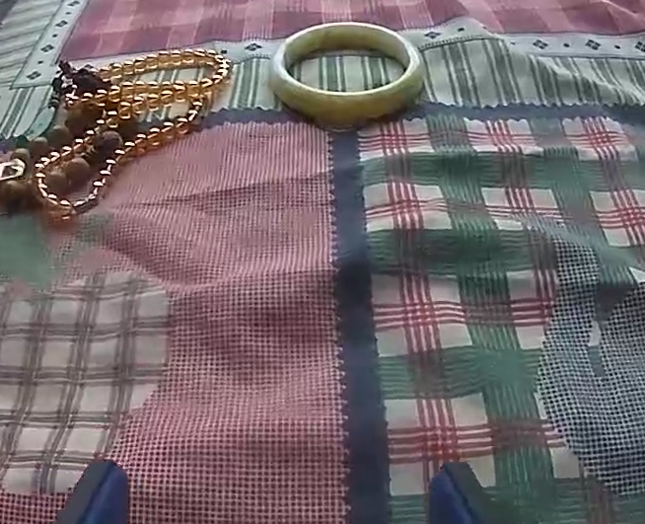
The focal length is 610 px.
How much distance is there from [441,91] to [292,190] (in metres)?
0.101

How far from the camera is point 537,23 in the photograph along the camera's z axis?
12.99 inches

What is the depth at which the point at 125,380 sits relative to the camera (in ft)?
0.651

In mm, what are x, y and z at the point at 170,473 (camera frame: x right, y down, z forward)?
(-46, 64, 172)

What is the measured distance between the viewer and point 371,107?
0.277 meters

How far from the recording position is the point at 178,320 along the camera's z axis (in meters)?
0.210

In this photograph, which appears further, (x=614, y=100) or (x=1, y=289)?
(x=614, y=100)

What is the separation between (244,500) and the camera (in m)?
0.168

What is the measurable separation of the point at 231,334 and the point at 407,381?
2.43 inches

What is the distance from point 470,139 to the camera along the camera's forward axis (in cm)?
26.7

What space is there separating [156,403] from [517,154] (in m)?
0.181

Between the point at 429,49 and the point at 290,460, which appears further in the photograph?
the point at 429,49

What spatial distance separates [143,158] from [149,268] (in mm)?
69

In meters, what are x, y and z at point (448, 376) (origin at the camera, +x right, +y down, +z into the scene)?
(0.041, 0.037, 0.193)

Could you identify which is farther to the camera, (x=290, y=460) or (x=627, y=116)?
(x=627, y=116)

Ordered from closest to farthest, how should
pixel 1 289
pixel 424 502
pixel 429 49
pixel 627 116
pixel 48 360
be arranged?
1. pixel 424 502
2. pixel 48 360
3. pixel 1 289
4. pixel 627 116
5. pixel 429 49

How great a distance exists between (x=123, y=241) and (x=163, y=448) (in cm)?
9.5

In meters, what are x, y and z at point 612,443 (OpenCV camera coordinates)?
(0.094, 0.056, 0.173)

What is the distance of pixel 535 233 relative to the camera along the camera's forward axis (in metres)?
0.225

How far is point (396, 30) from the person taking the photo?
32.8 centimetres

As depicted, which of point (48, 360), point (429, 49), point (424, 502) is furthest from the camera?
point (429, 49)

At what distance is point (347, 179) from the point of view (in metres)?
0.252

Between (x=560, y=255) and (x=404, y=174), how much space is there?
0.073m
